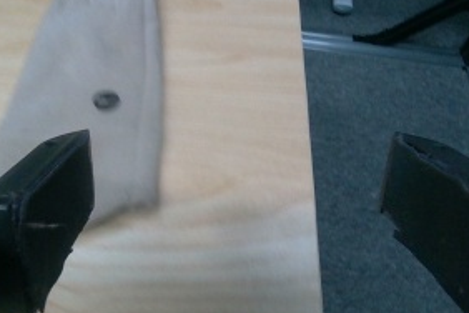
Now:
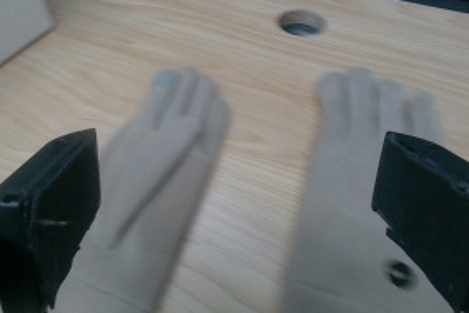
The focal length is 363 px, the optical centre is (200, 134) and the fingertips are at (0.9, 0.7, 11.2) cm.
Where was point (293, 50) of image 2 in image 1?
out of view
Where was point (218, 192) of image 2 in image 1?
out of view
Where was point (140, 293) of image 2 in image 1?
out of view
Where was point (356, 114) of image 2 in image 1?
out of view
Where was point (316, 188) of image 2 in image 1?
[34, 57]
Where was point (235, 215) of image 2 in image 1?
out of view
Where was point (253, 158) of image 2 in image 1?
out of view
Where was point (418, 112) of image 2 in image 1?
out of view
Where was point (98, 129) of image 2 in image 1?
out of view
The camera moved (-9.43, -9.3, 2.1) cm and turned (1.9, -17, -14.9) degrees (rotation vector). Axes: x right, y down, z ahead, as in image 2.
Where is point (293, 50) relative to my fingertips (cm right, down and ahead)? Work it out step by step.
Match in image 1: out of view, so can't triangulate
Depth by eye: about 34.6 cm
Right of the camera = (x - centre x) * depth / focal length = (293 - 200) * 34.6 / 363 = 8.9 cm
Down from the camera = (y - centre y) * depth / focal length = (50 - 134) * 34.6 / 363 = -8.0 cm
From the fingertips = (right, down, depth) - fingertips = (8.9, -8.0, 34.6) - (0.9, 0.7, 11.2) = (8.0, -8.7, 23.4) cm
Is that point where the fingertips would close? no
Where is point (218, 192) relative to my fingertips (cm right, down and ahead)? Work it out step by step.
Match in image 1: out of view, so can't triangulate
Depth by eye: about 24.8 cm
Right of the camera = (x - centre x) * depth / focal length = (218 - 200) * 24.8 / 363 = 1.2 cm
Down from the camera = (y - centre y) * depth / focal length = (192 - 134) * 24.8 / 363 = 4.0 cm
From the fingertips = (right, down, depth) - fingertips = (1.2, 4.0, 24.8) - (0.9, 0.7, 11.2) = (0.3, 3.3, 13.6) cm
Is that point where the fingertips would close? no
